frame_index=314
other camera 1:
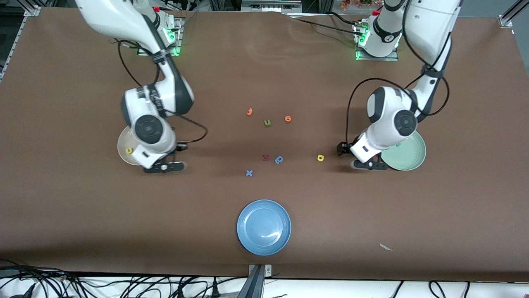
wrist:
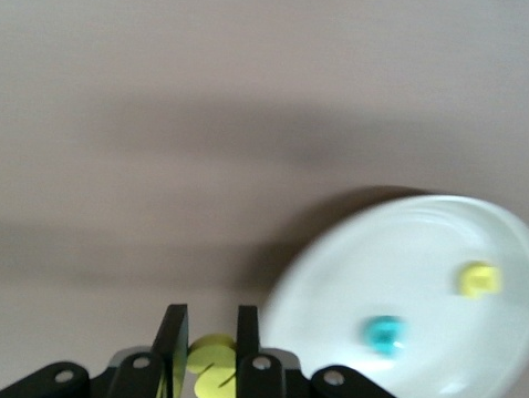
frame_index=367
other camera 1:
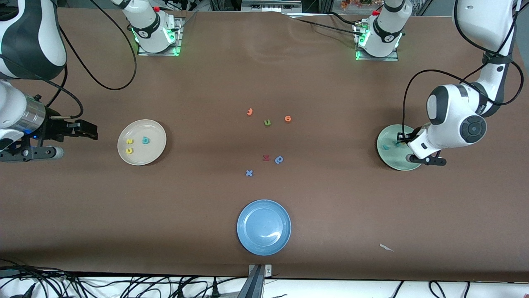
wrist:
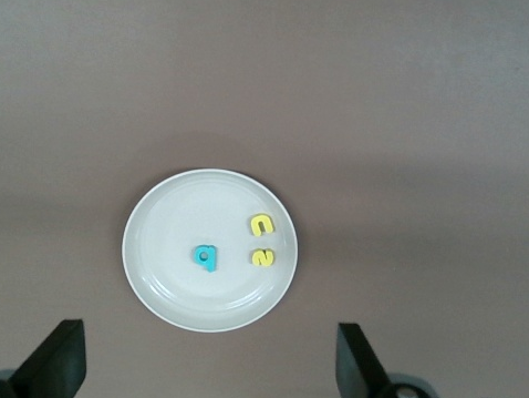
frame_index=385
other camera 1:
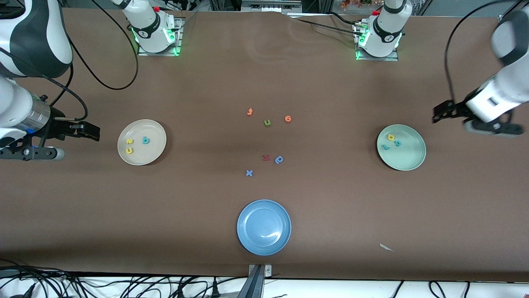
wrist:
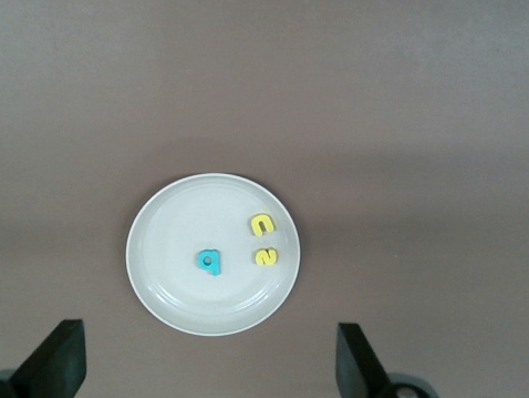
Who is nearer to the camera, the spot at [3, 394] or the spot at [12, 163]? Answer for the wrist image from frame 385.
spot at [3, 394]
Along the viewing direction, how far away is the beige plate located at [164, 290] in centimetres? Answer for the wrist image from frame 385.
51.4
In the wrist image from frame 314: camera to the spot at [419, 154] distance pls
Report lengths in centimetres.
26.8
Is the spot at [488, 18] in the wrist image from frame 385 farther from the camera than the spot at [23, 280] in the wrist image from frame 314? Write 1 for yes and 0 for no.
1
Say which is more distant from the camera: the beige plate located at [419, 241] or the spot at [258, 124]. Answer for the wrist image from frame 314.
beige plate located at [419, 241]
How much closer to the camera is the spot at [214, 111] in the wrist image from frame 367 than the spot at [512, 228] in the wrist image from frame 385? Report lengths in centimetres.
7.8
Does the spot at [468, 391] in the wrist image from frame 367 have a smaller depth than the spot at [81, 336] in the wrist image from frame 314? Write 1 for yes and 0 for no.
0
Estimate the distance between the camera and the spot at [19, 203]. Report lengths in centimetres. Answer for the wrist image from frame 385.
47.6
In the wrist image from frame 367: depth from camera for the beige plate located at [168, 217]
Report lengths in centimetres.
49.3
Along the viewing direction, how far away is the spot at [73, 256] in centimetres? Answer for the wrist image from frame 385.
49.9
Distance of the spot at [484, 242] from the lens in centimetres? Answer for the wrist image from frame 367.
53.1
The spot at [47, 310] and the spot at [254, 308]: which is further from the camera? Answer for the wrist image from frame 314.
spot at [47, 310]
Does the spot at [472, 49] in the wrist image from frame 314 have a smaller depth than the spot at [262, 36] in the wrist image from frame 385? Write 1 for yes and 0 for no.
1
